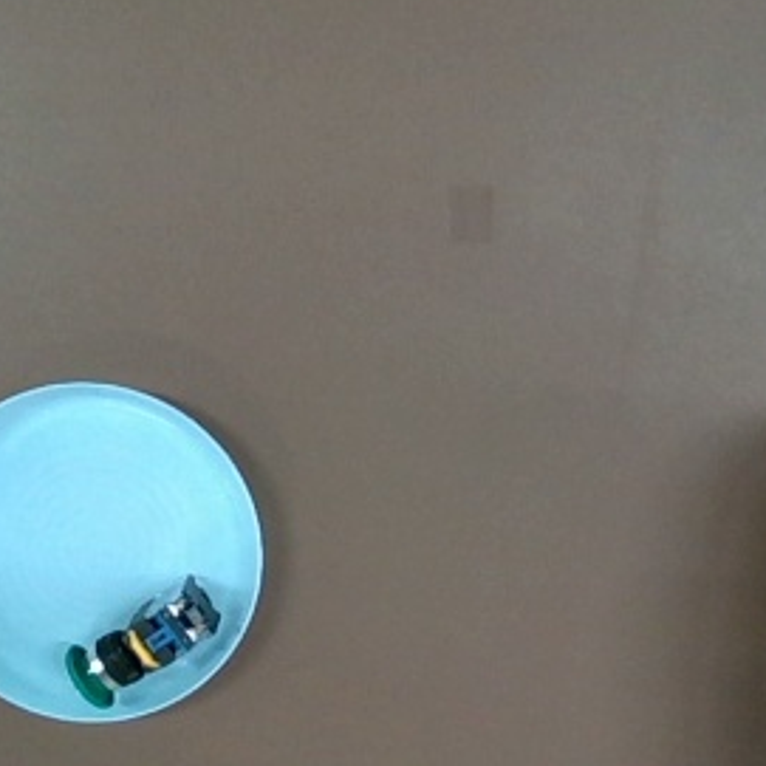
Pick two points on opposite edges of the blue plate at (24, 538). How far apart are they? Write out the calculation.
Physical size ≈ 18.2 cm
Opposite edges: (89, 383), (89, 722)
Apparent size = 722 - 383 = 339 px
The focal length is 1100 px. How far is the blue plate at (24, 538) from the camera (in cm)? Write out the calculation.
Depth = focal length × physical size / apparent size = 1100 × 18.2 / 339 = 59.1 cm
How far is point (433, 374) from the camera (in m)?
0.589
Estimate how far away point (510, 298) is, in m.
0.585
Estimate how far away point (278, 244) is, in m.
0.578
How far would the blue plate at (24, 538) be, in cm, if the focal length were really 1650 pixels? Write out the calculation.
Depth = focal length × physical size / apparent size = 1650 × 18.2 / 339 = 88.6 cm
